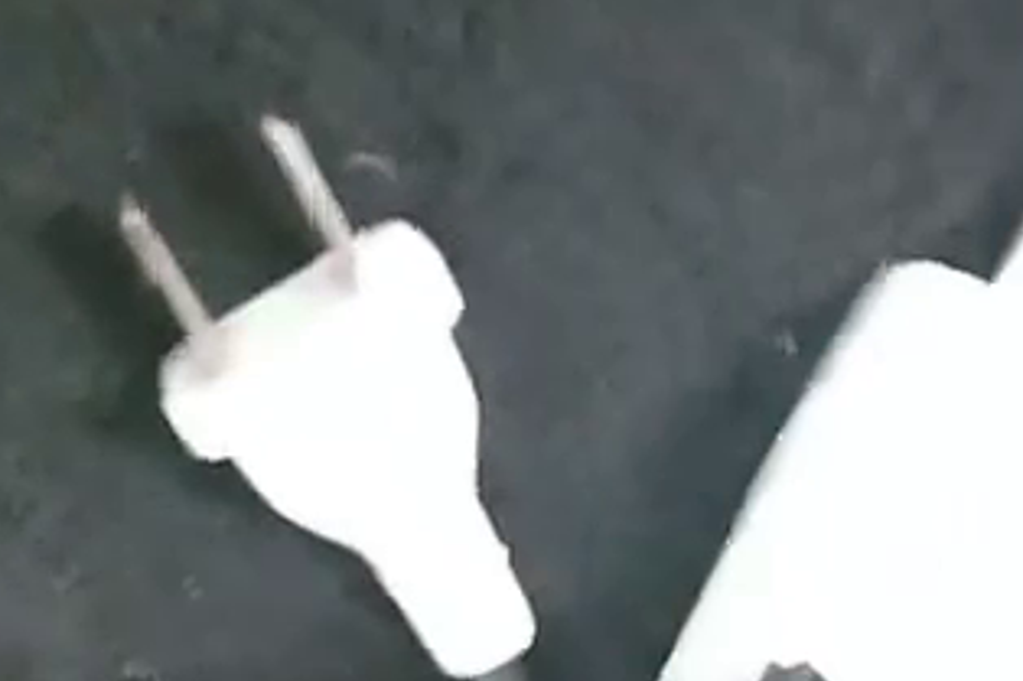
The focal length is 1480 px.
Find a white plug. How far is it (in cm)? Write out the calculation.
Position in the image: (330, 382)
Edge pixels: (184, 440), (466, 375)
Size in the image = √((466 - 184)² + (440 - 375)²) = 289 px
Physical size ≈ 2.4 cm
Distance = focal length · physical size / size in the image = 1480 · 2.4 / 289 = 12.3 cm
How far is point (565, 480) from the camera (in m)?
0.132
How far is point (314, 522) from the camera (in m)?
0.128
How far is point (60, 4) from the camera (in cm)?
11.1
